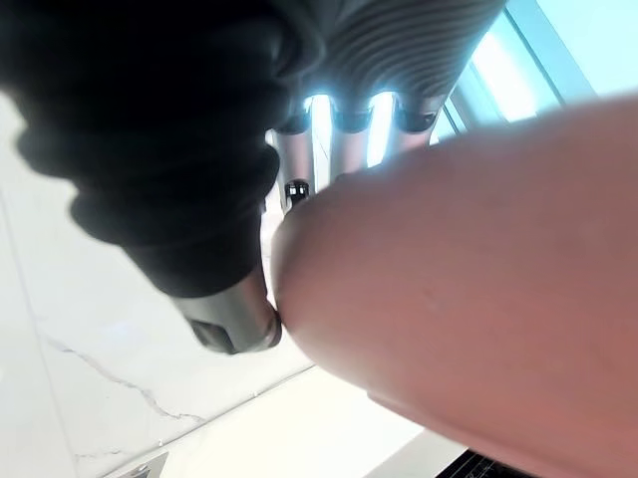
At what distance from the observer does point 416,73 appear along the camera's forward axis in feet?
0.26

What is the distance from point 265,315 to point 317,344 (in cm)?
2.1

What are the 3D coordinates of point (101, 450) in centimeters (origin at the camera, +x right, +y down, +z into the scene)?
(-32.9, 31.7, 46.8)

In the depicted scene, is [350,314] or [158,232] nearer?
[158,232]

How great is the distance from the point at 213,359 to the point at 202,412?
91 mm

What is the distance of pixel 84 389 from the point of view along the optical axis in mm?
460

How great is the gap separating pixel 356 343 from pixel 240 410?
55.6cm

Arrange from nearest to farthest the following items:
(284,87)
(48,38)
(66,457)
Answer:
(48,38), (284,87), (66,457)

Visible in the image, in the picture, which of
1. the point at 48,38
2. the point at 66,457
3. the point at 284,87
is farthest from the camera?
the point at 66,457

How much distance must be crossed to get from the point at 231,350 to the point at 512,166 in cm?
9.1

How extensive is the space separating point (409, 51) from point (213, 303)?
75 millimetres

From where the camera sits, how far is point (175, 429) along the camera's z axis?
51.4cm

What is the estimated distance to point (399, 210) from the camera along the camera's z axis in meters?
0.06

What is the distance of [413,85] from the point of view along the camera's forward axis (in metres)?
0.09

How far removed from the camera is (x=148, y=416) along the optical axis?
0.50 metres

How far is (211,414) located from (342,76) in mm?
596

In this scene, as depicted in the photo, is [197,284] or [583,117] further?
[197,284]

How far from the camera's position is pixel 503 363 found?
0.05 m

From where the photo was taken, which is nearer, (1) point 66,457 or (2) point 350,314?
(2) point 350,314

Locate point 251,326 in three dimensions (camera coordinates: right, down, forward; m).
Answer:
(-0.017, 0.023, 0.090)

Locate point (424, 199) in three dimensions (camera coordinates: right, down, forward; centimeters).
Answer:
(2.2, -1.0, 5.9)

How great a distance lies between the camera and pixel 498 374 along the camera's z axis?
51 millimetres

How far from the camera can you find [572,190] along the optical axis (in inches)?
1.68
